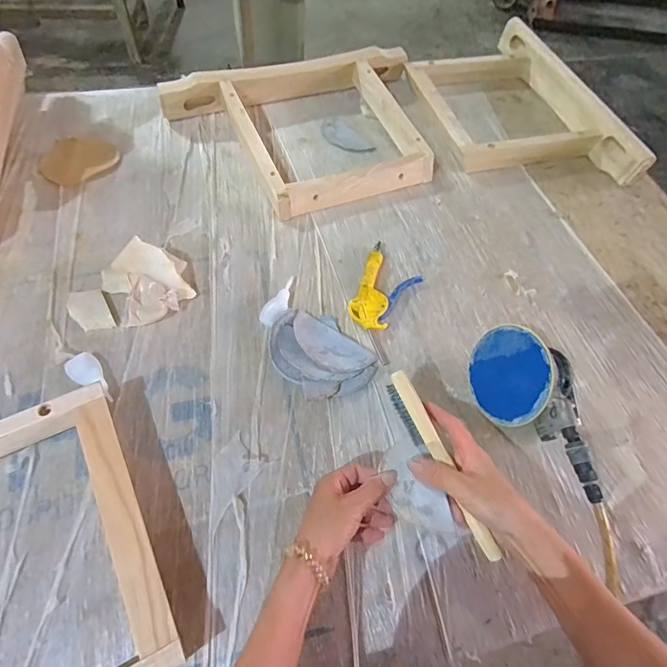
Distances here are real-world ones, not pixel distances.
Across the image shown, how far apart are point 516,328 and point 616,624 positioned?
0.290 m

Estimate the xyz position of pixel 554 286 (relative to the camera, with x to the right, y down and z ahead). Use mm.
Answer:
(333, -70, 663)

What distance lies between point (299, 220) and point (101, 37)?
2092mm

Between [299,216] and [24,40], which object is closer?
[299,216]

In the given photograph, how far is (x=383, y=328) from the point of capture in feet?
1.982

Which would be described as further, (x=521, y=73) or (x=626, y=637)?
(x=521, y=73)

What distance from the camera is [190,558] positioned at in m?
0.451

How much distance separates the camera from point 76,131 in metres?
0.766

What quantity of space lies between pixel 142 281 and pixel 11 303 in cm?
17.7

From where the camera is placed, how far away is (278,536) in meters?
0.470

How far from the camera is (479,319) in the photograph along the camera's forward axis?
0.628 m

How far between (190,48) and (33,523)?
7.789 feet

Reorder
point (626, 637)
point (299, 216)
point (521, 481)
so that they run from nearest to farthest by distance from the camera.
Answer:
point (626, 637) → point (521, 481) → point (299, 216)

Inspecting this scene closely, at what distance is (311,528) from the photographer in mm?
390

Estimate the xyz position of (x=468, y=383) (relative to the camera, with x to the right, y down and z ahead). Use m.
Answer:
(0.176, 0.065, 0.572)

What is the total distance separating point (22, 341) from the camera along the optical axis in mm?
556

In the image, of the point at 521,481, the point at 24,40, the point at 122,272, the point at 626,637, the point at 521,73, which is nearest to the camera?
the point at 626,637

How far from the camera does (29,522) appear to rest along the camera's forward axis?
1.502 ft

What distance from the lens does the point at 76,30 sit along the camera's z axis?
2040mm

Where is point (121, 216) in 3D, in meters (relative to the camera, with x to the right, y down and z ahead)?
(-0.327, -0.181, 0.680)

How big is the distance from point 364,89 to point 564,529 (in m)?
0.797

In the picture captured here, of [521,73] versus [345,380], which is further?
[521,73]

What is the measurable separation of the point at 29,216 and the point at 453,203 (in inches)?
26.40
